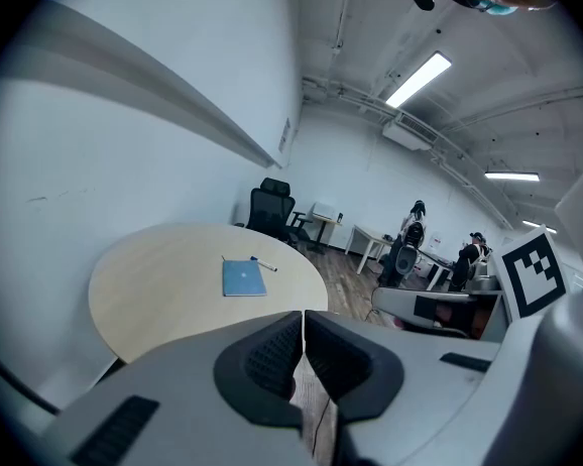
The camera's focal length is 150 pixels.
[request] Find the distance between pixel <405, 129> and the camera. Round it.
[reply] Approximately 2.3 meters
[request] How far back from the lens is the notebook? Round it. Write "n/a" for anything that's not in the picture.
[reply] Approximately 0.6 meters
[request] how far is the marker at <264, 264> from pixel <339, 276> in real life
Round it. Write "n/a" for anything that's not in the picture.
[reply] Approximately 2.1 meters
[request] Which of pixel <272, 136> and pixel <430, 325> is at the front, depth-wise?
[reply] Pixel <430, 325>
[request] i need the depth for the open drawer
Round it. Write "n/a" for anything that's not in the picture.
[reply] n/a
